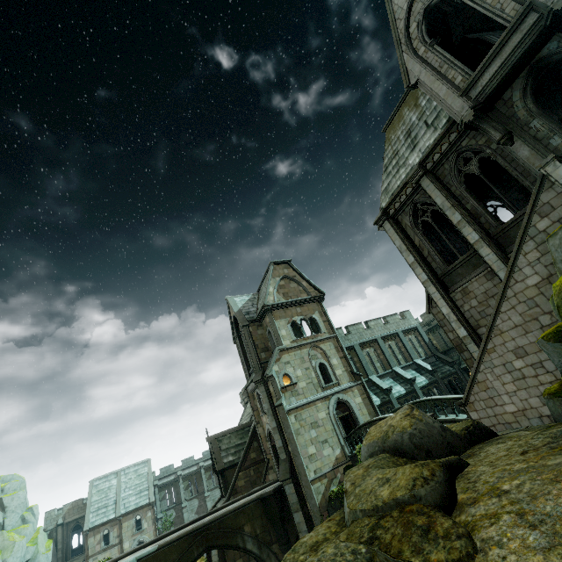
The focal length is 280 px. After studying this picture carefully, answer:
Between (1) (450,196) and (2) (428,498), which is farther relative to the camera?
(1) (450,196)

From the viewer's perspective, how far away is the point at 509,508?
13.9ft

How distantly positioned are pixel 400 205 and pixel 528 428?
1277cm

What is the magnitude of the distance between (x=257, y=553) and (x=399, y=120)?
2957 cm

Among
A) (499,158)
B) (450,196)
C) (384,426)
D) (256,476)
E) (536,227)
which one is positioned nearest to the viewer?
(384,426)

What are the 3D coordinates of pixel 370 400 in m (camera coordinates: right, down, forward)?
(7.39, 9.94, 23.31)

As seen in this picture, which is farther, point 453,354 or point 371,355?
point 453,354

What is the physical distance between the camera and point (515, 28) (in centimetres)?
1048

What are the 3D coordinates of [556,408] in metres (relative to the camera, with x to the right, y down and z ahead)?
(6.96, 3.23, 7.11)

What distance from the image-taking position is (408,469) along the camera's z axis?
5.84m

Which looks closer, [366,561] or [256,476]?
[366,561]

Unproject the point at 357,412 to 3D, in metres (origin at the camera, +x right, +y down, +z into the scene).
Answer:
(6.14, 10.48, 22.44)

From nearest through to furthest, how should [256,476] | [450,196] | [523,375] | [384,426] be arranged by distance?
[384,426], [523,375], [450,196], [256,476]

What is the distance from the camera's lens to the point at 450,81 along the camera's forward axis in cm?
1280

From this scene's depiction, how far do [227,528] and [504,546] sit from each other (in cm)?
2009

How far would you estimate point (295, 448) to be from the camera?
64.2ft

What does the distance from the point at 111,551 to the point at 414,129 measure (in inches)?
2311

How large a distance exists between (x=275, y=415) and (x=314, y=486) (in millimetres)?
5474

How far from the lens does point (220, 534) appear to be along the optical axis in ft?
58.2

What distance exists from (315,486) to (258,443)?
35.7 ft

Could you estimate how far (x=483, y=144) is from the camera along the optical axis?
42.5ft

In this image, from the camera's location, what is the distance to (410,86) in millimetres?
14547

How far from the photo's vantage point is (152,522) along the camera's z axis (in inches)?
1593
